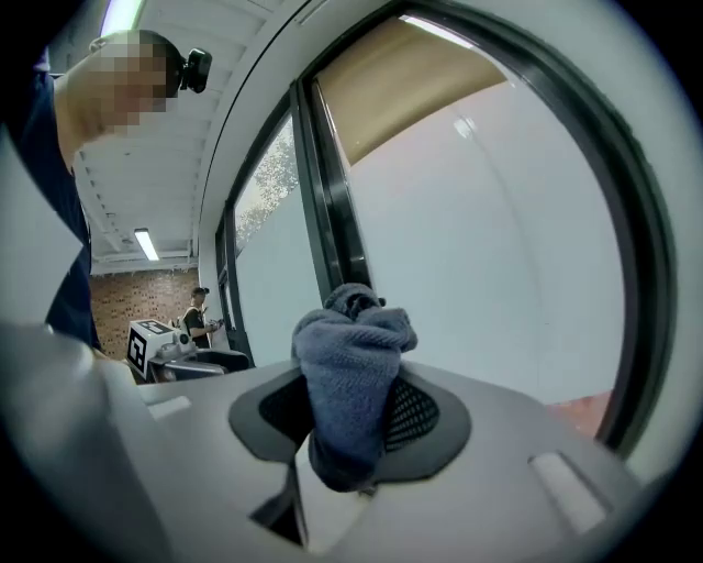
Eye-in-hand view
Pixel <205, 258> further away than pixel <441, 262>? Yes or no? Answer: Yes.
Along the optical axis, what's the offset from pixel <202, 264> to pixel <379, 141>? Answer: -175.9 centimetres.
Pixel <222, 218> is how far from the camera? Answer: 203.3 centimetres.
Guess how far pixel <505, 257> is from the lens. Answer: 26.6 centimetres.
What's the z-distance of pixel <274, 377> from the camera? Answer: 6.7 centimetres.
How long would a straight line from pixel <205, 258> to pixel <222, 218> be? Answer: 78.4 centimetres.
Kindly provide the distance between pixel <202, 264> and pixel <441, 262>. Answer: 320.9 centimetres.
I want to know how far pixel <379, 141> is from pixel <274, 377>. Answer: 59.2 centimetres.
